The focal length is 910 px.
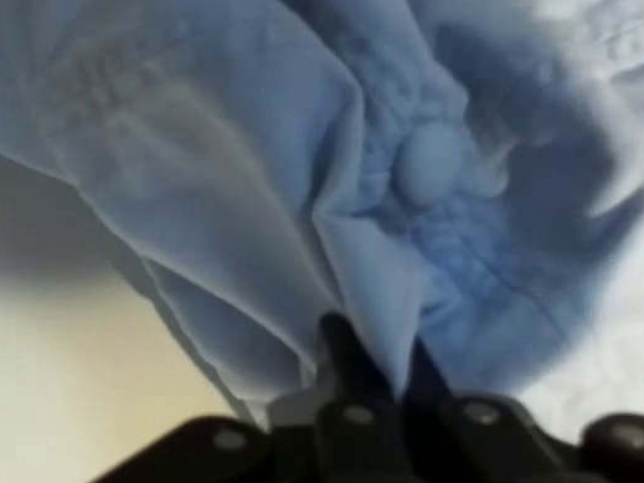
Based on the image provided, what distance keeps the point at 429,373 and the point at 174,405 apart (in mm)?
139

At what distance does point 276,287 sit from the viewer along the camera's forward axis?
165 millimetres

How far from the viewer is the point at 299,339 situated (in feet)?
0.539

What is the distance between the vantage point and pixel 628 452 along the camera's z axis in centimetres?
12.2

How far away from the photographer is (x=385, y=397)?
13.7 centimetres

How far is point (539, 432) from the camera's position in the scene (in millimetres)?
129

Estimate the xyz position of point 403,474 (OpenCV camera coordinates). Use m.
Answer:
(0.009, 0.028, 0.108)

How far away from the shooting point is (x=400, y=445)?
0.123m

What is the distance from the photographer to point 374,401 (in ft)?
0.438

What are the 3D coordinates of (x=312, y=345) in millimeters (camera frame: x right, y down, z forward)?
(-2, 19, 163)

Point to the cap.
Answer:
(195, 93)

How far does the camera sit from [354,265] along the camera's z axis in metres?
0.152
